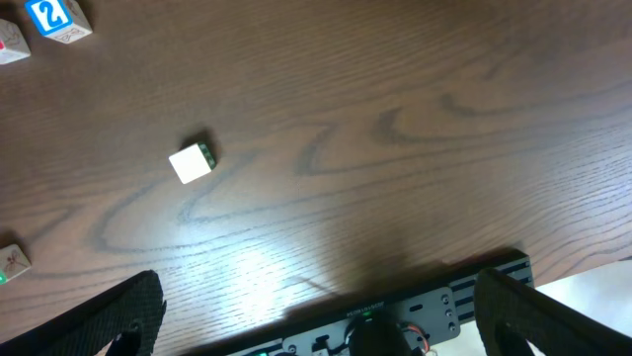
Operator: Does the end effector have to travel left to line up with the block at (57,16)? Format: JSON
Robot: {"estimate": true}
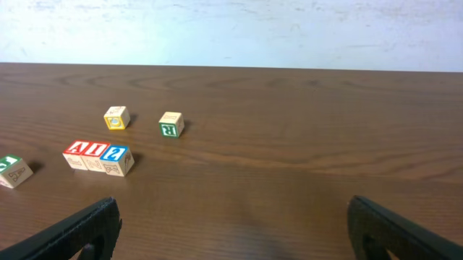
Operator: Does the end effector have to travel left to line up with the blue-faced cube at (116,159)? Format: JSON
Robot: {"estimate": true}
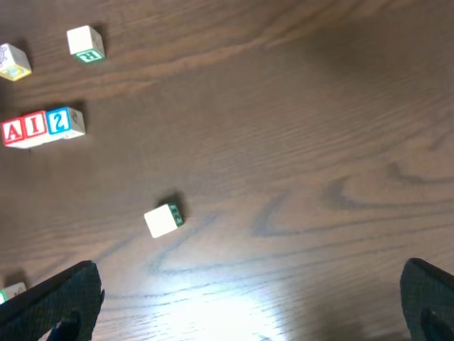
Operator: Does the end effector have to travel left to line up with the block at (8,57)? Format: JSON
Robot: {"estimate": true}
